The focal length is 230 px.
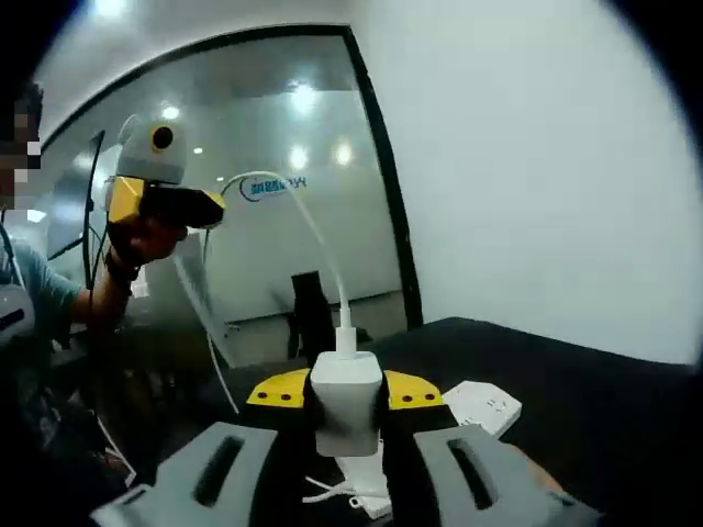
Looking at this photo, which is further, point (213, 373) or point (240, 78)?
point (240, 78)

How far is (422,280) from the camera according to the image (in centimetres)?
78.3

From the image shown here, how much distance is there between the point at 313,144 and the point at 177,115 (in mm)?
667

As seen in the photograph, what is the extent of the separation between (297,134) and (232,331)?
76.6 cm

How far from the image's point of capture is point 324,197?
0.80m

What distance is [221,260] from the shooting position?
0.71 meters

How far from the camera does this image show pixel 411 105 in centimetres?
61.0

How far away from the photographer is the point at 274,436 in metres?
0.05

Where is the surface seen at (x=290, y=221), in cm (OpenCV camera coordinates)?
(-20.6, -14.3, 77.0)

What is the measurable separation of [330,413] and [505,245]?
1.615 feet

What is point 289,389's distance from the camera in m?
0.08

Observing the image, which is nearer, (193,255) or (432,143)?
(432,143)

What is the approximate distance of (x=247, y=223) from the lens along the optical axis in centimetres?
73.5

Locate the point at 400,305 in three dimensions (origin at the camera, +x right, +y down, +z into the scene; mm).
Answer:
(190, 164, 863)

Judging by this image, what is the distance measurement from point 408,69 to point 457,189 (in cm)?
45.8

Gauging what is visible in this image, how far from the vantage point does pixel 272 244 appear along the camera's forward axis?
0.76 meters
